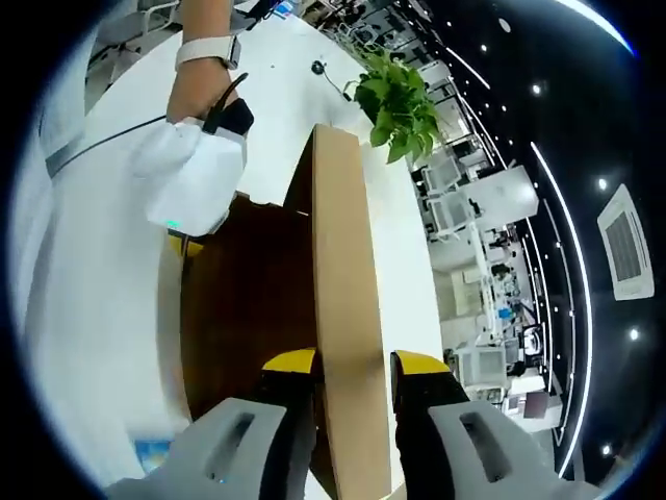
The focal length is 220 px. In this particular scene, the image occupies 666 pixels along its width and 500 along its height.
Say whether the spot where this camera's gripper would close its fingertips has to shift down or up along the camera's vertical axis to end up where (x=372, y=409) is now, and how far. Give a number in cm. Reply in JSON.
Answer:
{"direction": "down", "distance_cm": 2.4}

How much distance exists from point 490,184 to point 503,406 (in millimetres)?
4522

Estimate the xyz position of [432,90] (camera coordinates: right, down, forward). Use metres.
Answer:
(2.551, -4.948, 4.931)

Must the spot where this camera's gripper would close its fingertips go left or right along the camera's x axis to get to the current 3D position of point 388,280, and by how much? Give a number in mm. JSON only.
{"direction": "right", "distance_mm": 103}

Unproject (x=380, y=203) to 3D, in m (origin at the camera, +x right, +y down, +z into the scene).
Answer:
(0.106, -0.163, 0.702)

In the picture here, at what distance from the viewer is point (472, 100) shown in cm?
422.8

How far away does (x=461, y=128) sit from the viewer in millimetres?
4689

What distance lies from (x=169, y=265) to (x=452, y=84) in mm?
7319

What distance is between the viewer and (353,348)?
0.336 ft

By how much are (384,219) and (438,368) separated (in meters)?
0.637

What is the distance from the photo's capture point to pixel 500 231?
4190 mm

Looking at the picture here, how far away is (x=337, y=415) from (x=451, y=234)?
9.222 feet

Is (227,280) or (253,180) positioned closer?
(227,280)

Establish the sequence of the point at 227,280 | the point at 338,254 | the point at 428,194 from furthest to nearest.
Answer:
the point at 428,194 > the point at 227,280 > the point at 338,254

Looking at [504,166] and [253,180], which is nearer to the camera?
[253,180]

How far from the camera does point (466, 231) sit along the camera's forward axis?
8.595 ft

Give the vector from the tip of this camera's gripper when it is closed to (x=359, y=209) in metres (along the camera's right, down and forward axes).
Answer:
(-0.004, -0.083, 0.009)

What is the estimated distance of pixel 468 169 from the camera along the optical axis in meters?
4.631

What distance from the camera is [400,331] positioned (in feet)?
1.930

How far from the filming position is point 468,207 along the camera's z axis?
252.3 cm

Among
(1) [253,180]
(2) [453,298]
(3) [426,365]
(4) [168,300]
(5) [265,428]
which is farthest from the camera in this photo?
(2) [453,298]

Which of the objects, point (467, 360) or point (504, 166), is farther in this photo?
point (504, 166)

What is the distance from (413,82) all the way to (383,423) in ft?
2.139

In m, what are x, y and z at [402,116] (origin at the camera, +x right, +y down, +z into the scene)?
(0.140, -0.356, 0.478)

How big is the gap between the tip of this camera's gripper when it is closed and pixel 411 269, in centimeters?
65.5

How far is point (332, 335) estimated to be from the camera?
0.335ft

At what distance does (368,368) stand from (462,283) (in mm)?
4155
